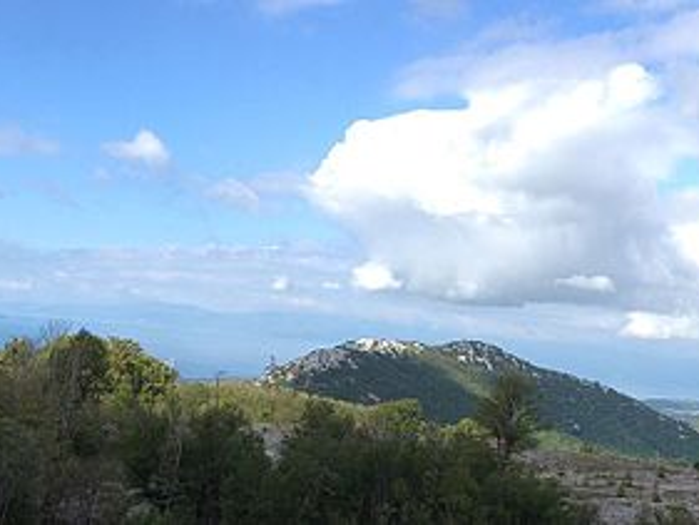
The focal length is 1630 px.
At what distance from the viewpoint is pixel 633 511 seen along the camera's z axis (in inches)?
2607

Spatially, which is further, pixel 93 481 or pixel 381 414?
pixel 381 414

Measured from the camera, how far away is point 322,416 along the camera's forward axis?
217 ft

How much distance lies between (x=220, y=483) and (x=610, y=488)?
2065cm

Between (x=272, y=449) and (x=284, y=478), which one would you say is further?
(x=272, y=449)

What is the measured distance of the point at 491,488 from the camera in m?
57.9

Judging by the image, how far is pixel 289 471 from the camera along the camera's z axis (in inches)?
2286

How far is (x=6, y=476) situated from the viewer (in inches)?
2247

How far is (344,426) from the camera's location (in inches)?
2540

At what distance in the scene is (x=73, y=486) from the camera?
195ft

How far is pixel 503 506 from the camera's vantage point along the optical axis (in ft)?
189

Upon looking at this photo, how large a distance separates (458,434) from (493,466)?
5580mm

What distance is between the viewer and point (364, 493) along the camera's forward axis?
58670 mm

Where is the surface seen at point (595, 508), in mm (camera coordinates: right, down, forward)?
(9691, 9669, 63274)

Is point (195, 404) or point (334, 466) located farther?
point (195, 404)

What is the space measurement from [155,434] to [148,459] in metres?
0.96

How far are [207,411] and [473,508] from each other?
1377 cm

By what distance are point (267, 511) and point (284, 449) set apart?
646 cm

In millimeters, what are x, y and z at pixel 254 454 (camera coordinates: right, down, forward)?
(-3508, 7238, 61911)

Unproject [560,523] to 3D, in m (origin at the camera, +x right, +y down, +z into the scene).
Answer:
(7.49, 9.23, 57.02)

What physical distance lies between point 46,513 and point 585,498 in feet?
74.5
